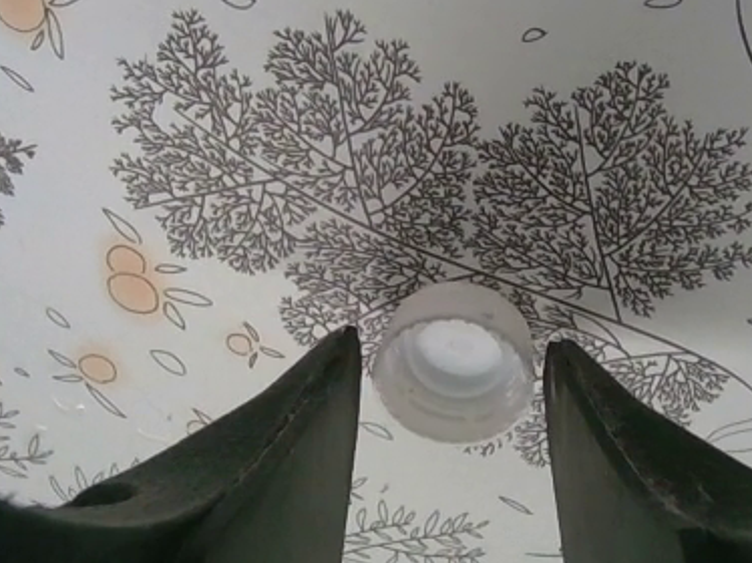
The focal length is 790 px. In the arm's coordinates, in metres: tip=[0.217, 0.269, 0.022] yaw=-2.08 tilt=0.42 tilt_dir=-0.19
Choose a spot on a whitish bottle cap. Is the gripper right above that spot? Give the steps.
Whitish bottle cap: pixel (453, 360)
Going straight down, the gripper lands at: (453, 343)
Offset right in the image ~ 0.000 m
Offset up in the image ~ -0.004 m
Image right, in the arm's axes = (cos(yaw), sin(yaw)) = (cos(-2.08), sin(-2.08)) = (-0.487, -0.873)
Image up, in the arm's axes = (-sin(yaw), cos(yaw)) = (0.873, -0.487)
Move = offset right * image right + offset up * image up = 0.000 * (-0.487, -0.873) + (-0.004) * (0.873, -0.487) = (-0.003, 0.002) m
Target = tip + move = (0.217, 0.269) + (-0.003, 0.002) = (0.214, 0.271) m
Distance to move = sqrt((-0.003)**2 + 0.002**2) = 0.004 m
Lined up (within 0.02 m)? 0.004 < 0.02, so yes
